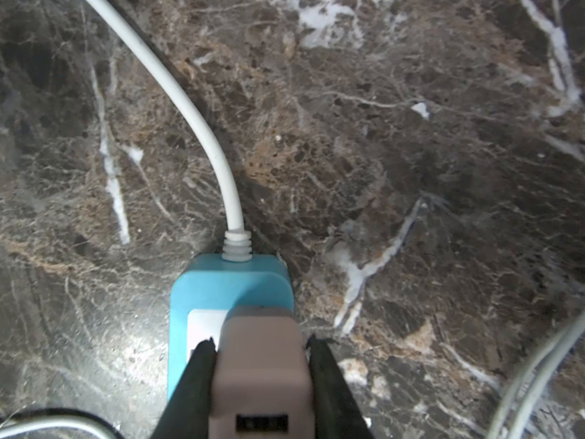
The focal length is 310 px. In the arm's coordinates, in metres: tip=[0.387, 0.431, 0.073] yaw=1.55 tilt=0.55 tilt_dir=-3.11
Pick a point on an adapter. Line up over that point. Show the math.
Adapter: pixel (260, 379)
Where the gripper would land: (259, 357)
Gap right in the picture ≈ 0.001 m
Gap up in the picture ≈ 0.003 m
Picture right, in the arm's axes = (cos(yaw), sin(yaw)) = (cos(1.55), sin(1.55)) = (0.021, 1.000)
Picture up, in the arm's axes = (-sin(yaw), cos(yaw)) = (-1.000, 0.021)
Move = gap right · picture right + gap up · picture up = 0.001 · (0.021, 1.000) + 0.003 · (-1.000, 0.021) = (-0.003, 0.001) m
Target = tip + move = (0.387, 0.431) + (-0.003, 0.001) = (0.384, 0.432) m
Distance to move = √((-0.003)² + 0.001²) = 0.003 m
Lined up before the move (within 0.02 m)? 0.003 < 0.02, so yes
